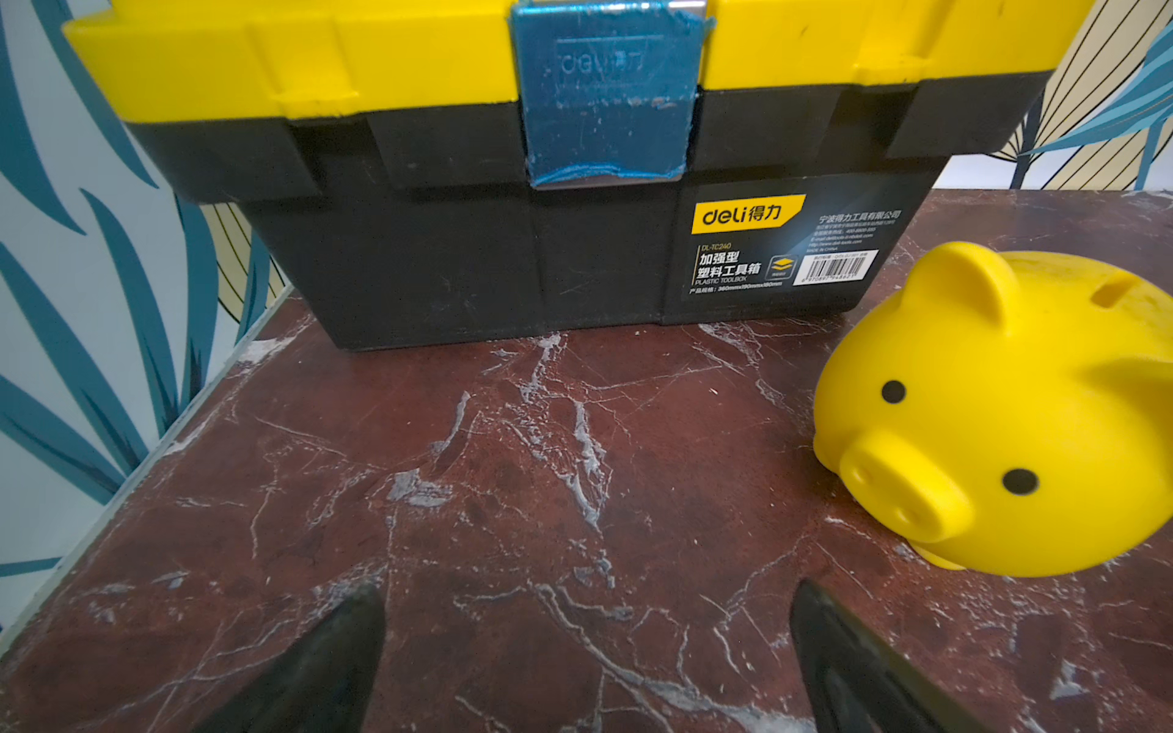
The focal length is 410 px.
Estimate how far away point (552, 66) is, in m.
0.141
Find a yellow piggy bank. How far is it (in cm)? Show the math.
Location: (996, 390)
Endpoints: (993, 251), (993, 572)
Size in the image = 572 - 251 = 321 px
True size: about 9.5 cm
Depth = focal length * true size / size in the image = 410 * 9.5 / 321 = 12.1 cm
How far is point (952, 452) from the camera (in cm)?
12.5
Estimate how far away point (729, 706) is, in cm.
14.4
